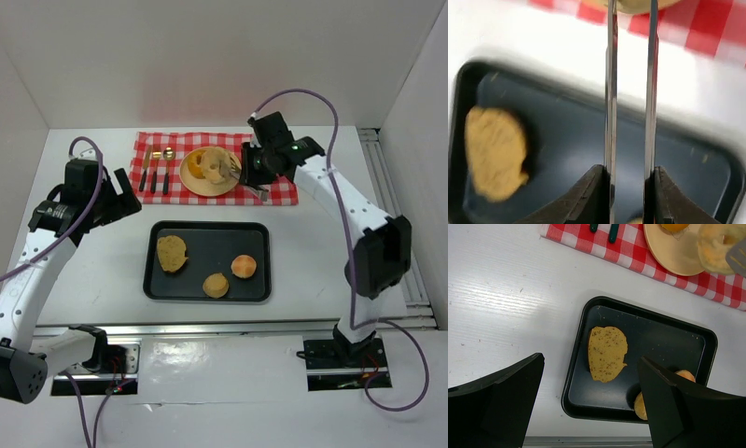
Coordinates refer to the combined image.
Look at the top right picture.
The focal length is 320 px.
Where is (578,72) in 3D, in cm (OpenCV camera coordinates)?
(-1.9, -4.2, 35.6)

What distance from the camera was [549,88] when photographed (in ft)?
1.222

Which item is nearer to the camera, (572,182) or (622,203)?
(622,203)

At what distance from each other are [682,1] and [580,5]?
0.101 metres

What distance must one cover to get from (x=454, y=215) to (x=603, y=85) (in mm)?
280

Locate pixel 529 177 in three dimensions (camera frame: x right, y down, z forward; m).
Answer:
(-0.081, 0.080, 0.405)

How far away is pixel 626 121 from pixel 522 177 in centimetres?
14.1

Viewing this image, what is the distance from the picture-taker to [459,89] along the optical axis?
39.9 centimetres

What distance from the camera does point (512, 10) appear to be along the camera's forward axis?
37.7 cm

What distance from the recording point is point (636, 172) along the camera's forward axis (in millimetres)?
345

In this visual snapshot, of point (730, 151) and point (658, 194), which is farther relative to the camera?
point (730, 151)

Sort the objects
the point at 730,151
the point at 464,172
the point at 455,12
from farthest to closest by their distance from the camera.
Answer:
the point at 464,172 → the point at 455,12 → the point at 730,151

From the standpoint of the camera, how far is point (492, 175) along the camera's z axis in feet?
1.301

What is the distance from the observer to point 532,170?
40.2 cm

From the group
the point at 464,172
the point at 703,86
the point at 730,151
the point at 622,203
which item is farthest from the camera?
the point at 464,172

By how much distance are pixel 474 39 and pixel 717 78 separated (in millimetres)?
284

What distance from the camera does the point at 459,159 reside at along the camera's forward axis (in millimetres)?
431

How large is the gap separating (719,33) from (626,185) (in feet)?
0.610

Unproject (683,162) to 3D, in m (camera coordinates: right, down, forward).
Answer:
(0.090, 0.052, 0.323)

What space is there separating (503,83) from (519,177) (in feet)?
0.368

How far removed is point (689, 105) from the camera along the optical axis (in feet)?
1.024

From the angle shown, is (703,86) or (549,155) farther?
(549,155)

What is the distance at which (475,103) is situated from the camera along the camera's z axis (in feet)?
1.366
